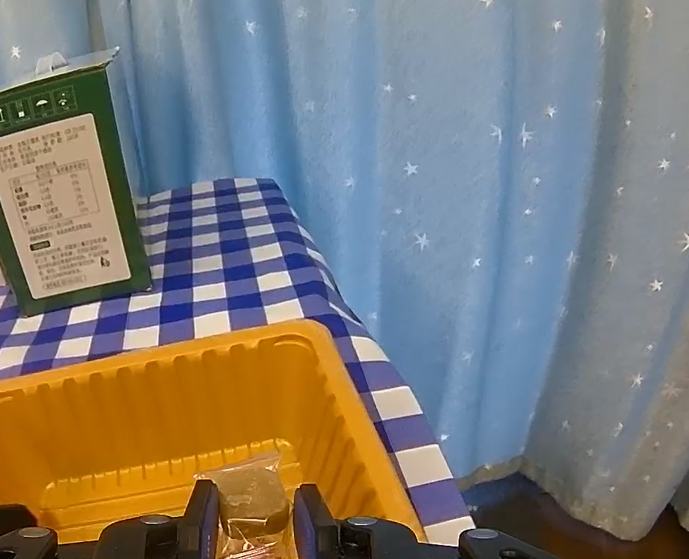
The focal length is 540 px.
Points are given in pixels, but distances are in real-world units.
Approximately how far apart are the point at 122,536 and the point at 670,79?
0.813m

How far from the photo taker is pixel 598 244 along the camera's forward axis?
2.671ft

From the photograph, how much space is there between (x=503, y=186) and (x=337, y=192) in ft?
0.789

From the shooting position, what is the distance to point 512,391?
100.9 cm

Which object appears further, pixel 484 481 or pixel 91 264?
pixel 484 481

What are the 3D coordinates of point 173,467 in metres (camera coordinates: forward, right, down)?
(0.299, -0.099, 0.109)

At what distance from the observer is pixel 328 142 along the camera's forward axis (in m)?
0.744

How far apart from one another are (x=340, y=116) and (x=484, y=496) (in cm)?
86.7

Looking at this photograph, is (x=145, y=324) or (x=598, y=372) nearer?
(x=145, y=324)

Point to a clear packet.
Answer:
(250, 504)

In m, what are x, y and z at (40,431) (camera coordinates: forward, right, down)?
(0.275, -0.174, 0.085)

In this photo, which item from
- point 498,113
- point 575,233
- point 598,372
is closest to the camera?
point 498,113

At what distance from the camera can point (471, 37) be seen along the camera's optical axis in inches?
25.83

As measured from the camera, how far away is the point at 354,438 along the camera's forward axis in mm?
240

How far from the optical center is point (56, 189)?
402mm

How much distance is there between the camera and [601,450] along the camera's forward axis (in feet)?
3.152

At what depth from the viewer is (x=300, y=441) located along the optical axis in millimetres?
305

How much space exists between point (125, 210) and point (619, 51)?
2.184ft
